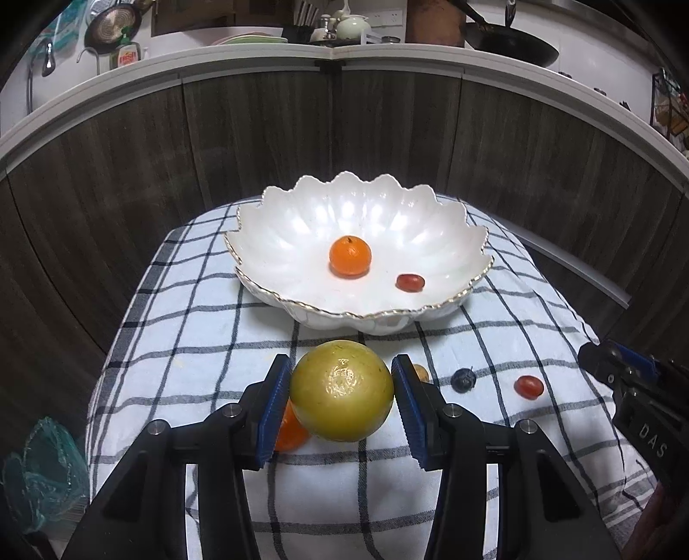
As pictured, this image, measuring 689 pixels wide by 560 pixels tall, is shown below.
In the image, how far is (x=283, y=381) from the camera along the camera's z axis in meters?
0.098

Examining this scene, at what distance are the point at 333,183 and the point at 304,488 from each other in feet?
1.219

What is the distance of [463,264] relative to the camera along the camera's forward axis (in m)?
0.271

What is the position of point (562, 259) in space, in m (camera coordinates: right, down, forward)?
(0.526, -0.081, 0.465)

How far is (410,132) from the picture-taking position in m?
0.561

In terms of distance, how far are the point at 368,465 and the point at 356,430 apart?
89mm

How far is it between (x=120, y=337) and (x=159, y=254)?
149 millimetres

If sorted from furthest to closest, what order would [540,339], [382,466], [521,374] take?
1. [540,339]
2. [521,374]
3. [382,466]

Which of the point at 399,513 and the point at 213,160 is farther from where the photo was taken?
the point at 213,160

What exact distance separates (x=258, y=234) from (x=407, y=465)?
0.278m

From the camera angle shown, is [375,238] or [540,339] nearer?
[540,339]

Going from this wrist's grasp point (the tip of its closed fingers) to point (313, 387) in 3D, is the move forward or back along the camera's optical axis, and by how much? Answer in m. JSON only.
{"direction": "back", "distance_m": 0.033}

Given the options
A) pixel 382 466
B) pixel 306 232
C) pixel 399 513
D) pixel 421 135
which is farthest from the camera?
pixel 421 135

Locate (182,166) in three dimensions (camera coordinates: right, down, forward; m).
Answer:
(-0.331, -0.264, 0.433)

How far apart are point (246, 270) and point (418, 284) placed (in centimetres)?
17.0

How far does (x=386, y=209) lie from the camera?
1.208ft

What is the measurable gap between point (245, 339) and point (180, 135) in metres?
0.458

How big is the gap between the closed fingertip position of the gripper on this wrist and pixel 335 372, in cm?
3.2

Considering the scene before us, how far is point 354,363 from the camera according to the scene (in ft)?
0.336

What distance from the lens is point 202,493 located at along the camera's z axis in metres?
0.041

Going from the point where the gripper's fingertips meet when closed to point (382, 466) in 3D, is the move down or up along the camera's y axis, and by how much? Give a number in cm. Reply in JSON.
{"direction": "down", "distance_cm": 8.5}

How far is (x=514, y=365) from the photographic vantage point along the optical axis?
209 mm

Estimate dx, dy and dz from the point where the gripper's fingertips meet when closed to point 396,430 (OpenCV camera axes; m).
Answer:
(0.041, 0.067, 0.045)

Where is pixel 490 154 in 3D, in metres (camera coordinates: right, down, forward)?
(0.333, -0.312, 0.464)

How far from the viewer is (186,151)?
1.383 feet

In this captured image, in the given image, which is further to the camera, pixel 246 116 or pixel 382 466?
pixel 246 116

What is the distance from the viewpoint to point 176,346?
220mm
